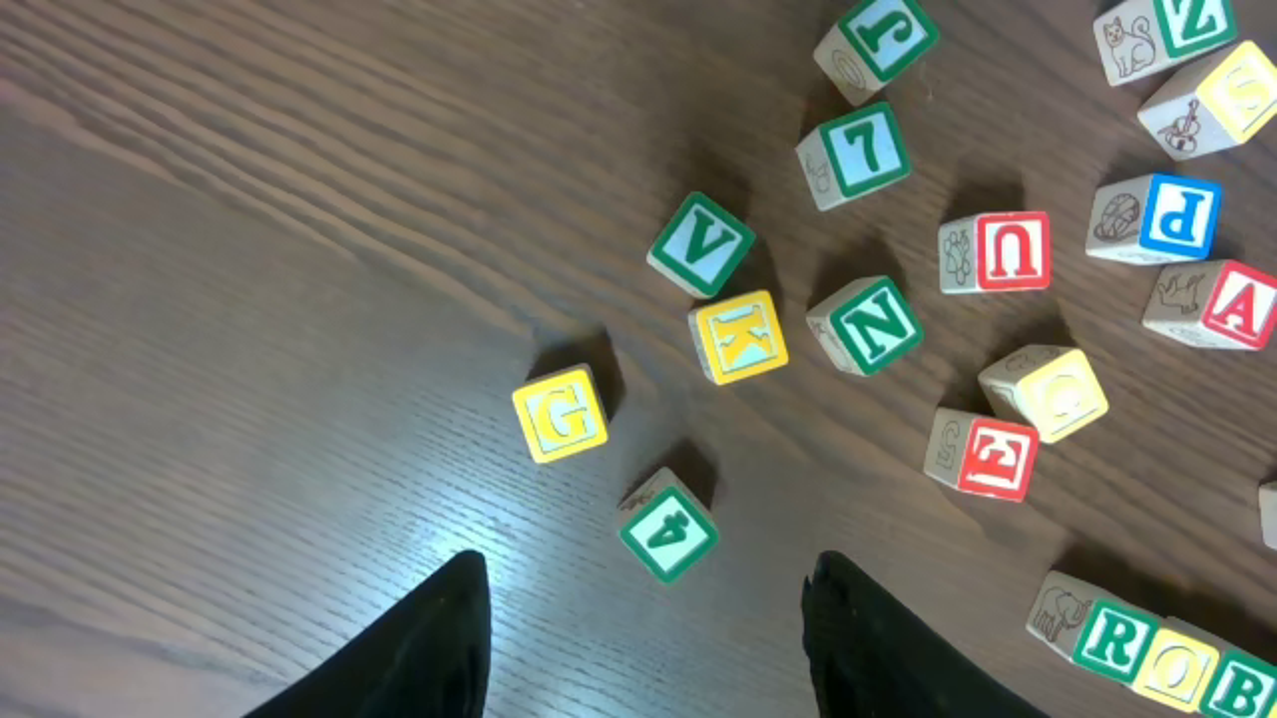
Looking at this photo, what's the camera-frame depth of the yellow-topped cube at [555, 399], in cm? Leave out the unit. 24.7
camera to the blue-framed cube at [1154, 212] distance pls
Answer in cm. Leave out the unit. 25.4
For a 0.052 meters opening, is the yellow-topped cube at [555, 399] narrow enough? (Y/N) Y
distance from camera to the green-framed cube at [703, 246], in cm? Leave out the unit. 24.6
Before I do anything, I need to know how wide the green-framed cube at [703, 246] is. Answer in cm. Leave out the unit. 2.9
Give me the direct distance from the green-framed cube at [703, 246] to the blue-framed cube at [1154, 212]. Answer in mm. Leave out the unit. 180
